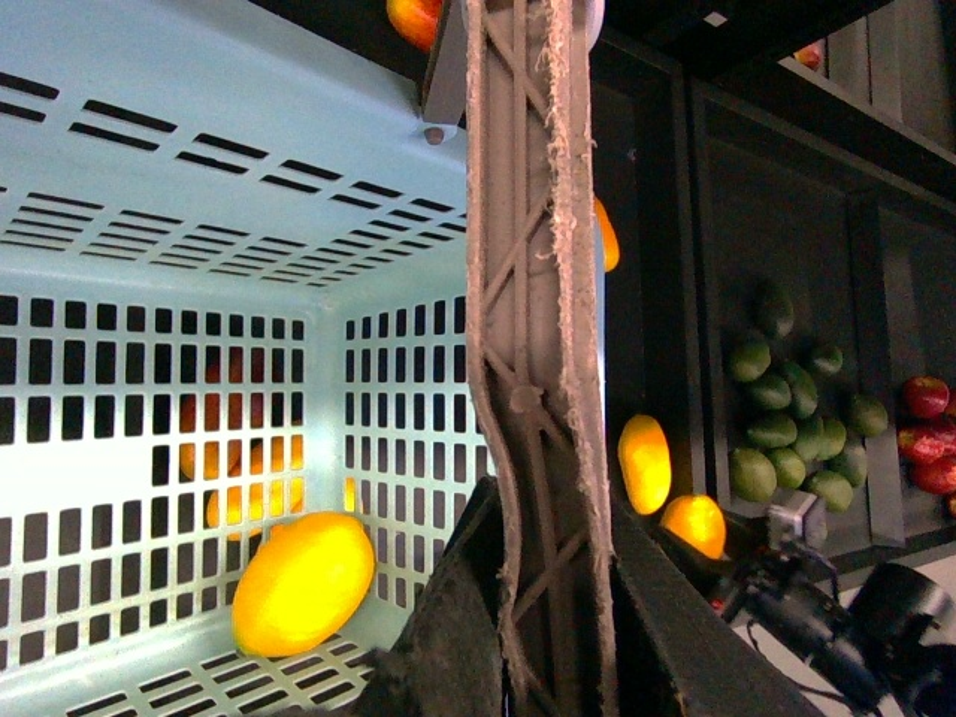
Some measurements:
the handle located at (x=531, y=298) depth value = 7.7 centimeters
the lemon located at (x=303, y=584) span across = 6.7 centimeters
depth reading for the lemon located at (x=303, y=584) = 32.9 centimeters
